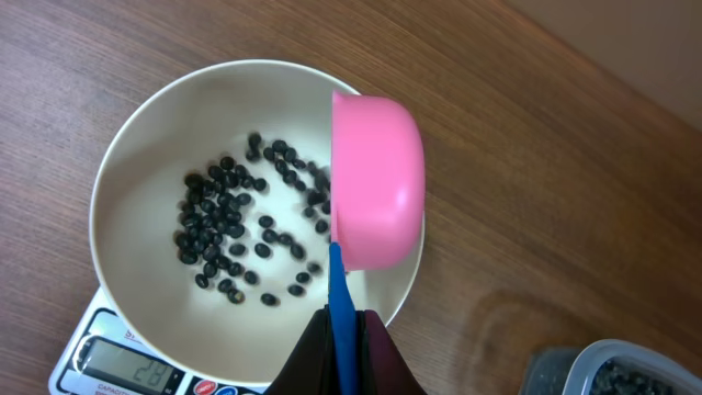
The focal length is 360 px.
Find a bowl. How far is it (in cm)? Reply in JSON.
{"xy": [223, 340], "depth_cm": 19.9}
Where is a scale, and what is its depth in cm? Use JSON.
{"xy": [108, 365], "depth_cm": 22.6}
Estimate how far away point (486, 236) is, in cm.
33.3
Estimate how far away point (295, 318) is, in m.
0.226
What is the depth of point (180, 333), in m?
0.185
